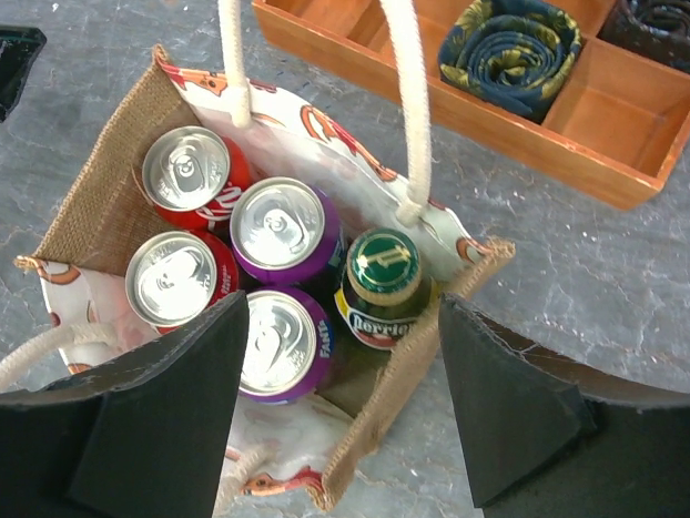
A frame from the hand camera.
the spot at (242, 490) distance from the bag located at (109, 202): 17 centimeters.
the bag located at (109, 202) distance to camera: 24 centimeters.
the spot at (235, 44) distance from the spot at (79, 11): 35 centimeters.
nearer item, the spot at (242, 490) vs the spot at (19, 149): The spot at (242, 490).
range delta the spot at (612, 82) minus the spot at (326, 440): 11 centimeters.
nearest pick (the spot at (235, 44), the spot at (79, 11)): The spot at (235, 44).
measured depth of the spot at (8, 282): 38 centimeters.
